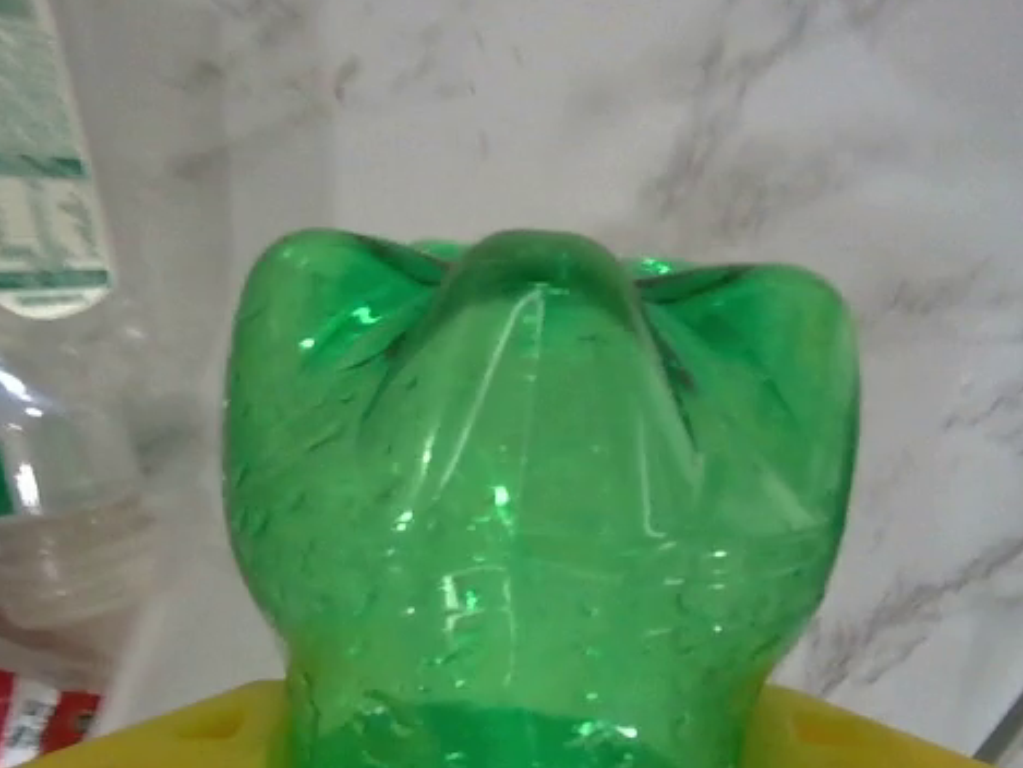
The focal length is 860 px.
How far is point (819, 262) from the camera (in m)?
0.302
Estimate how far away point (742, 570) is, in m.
0.075
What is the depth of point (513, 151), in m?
0.286
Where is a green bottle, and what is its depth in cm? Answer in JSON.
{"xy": [537, 470], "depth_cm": 7.2}
